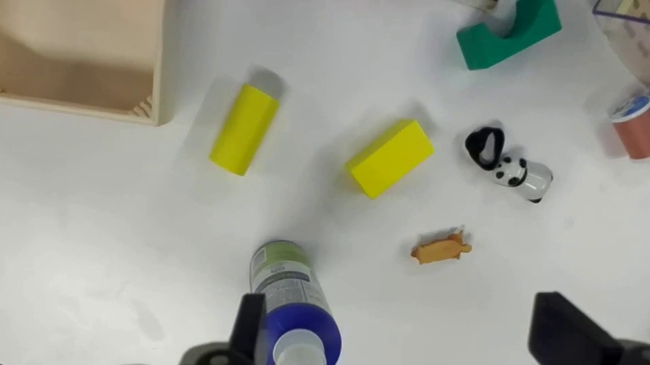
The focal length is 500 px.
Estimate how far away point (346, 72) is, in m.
0.364
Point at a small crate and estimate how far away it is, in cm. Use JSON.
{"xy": [67, 50], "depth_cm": 33.6}
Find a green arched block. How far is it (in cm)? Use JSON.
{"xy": [507, 46], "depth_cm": 34.5}
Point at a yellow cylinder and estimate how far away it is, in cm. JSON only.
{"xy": [243, 129], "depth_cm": 34.1}
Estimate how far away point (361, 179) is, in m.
0.359
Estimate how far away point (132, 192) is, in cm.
37.0
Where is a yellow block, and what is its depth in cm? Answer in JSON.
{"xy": [391, 158], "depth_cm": 35.8}
